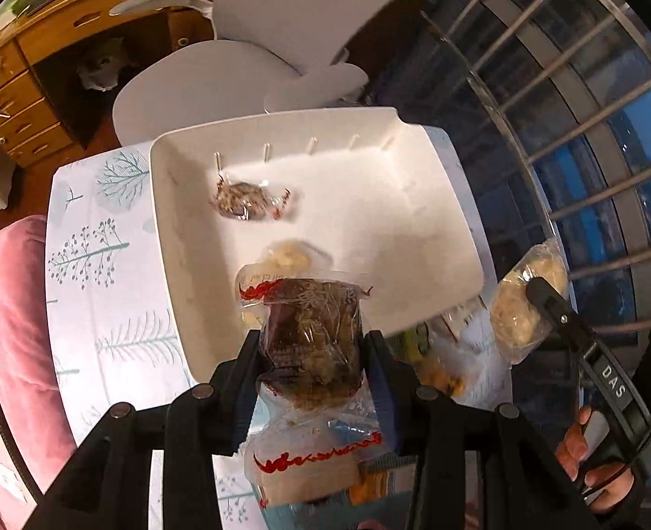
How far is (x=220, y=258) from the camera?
30.1 cm

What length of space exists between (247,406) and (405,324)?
0.687ft

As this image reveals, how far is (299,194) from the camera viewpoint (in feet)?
1.13

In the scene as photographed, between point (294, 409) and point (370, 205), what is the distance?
0.31m

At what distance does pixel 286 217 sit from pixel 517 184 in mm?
468

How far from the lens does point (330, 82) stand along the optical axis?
0.39 metres

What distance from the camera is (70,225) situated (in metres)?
0.25

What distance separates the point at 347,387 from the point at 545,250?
17.5 cm

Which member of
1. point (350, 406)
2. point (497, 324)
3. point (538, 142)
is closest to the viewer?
point (350, 406)

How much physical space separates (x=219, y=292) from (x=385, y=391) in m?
0.25

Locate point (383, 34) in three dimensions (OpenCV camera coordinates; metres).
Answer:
(0.166, -0.614, 0.569)

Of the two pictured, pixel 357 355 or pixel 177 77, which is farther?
pixel 177 77

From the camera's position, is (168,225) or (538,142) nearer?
(168,225)

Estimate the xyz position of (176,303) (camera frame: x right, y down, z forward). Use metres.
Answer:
(-0.122, 0.031, 0.210)

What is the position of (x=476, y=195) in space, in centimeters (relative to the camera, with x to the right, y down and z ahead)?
(35.2, -15.9, 58.1)

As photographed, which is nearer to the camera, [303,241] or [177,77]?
[303,241]

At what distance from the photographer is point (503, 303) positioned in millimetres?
167

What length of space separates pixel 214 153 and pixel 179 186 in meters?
0.06

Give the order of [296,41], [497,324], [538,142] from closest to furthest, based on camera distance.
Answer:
[497,324] → [538,142] → [296,41]

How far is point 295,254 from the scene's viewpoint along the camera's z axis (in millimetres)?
296

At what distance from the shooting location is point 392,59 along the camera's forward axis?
2.157ft

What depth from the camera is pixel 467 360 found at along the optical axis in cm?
30.5

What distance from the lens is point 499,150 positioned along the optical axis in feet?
1.57
